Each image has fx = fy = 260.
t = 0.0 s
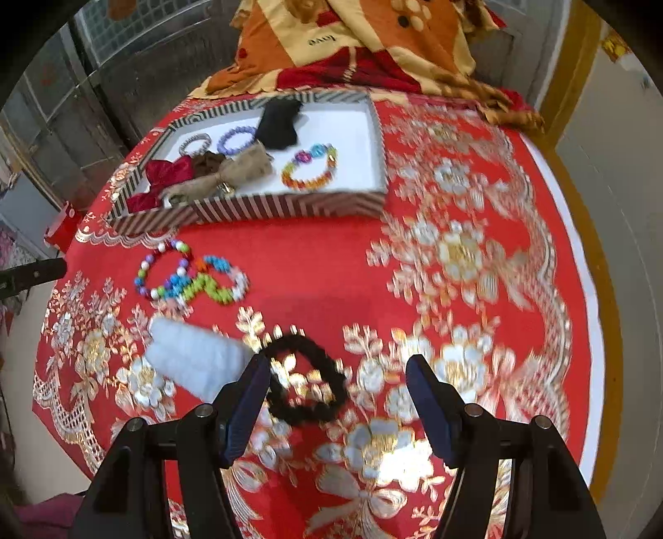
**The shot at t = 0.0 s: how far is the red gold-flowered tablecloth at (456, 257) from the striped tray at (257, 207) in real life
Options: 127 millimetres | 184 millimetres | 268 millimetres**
184 millimetres

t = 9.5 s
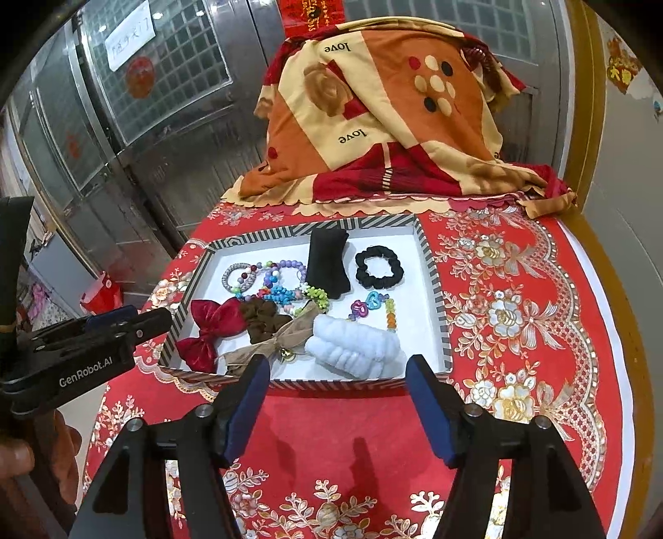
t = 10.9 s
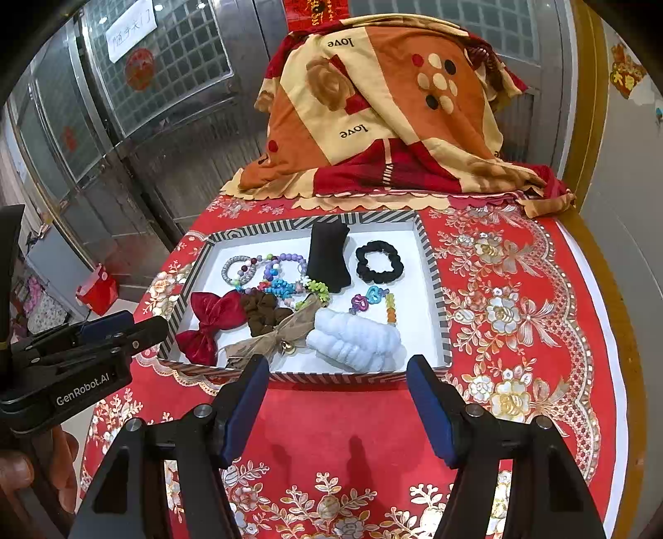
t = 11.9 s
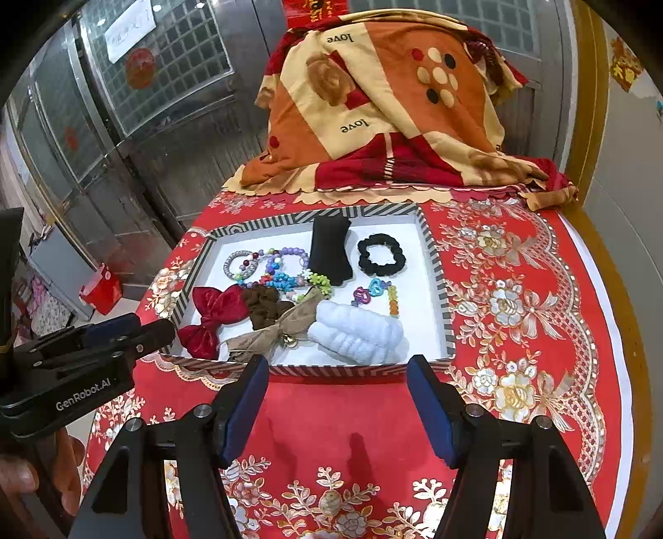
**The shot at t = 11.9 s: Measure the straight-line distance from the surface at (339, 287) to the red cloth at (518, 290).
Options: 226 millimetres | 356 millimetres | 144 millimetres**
226 millimetres

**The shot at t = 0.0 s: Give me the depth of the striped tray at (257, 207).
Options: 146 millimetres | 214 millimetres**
214 millimetres

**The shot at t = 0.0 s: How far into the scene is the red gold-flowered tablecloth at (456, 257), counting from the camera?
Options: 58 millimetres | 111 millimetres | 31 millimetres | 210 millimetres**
210 millimetres

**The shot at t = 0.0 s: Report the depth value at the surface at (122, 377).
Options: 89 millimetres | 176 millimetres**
176 millimetres

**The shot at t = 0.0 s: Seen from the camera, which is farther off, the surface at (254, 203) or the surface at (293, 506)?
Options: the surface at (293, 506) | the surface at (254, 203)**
the surface at (254, 203)

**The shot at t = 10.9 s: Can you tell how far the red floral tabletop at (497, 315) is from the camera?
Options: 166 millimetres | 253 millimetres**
253 millimetres

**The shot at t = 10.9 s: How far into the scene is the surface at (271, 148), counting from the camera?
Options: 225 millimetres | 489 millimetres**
489 millimetres

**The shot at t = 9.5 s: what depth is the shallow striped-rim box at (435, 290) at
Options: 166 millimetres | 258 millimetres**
258 millimetres

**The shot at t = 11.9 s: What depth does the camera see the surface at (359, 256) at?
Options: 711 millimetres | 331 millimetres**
331 millimetres

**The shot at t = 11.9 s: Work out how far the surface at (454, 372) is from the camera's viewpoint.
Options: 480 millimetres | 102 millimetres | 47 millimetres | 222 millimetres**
222 millimetres

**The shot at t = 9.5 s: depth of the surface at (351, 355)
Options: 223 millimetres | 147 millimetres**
223 millimetres

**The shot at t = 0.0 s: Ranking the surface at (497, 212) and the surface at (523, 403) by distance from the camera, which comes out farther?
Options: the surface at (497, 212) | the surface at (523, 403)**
the surface at (497, 212)

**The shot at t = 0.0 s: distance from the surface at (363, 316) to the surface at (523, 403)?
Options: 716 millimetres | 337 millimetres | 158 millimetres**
158 millimetres

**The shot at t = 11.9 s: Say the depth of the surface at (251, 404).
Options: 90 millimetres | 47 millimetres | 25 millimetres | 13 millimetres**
90 millimetres

